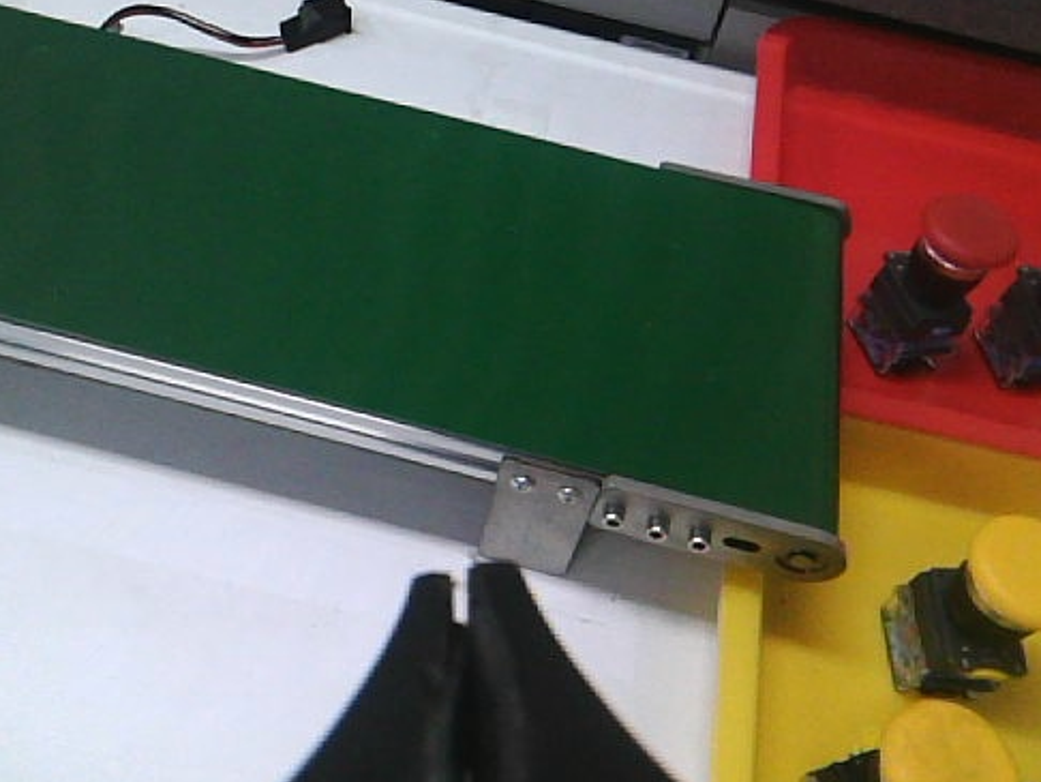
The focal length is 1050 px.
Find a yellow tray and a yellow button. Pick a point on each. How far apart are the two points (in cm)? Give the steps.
Yellow tray: pixel (808, 699), depth ≈ 37.7 cm
Yellow button: pixel (949, 778), depth ≈ 29.2 cm
Gap in the image plane ≈ 1.3 cm
Depth gap = 37.7 − 29.2 = 8.5 cm
Total distance = √(gap in the image plane² + depth gap²) = √(1.3² + 8.5²) = 8.6 cm
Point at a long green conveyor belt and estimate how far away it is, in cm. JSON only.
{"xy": [3, 174], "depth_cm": 39.2}
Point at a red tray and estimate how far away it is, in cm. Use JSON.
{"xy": [883, 121], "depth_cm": 56.3}
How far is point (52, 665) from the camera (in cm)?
36.0
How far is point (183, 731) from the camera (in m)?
0.352
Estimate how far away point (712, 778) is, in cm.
33.7
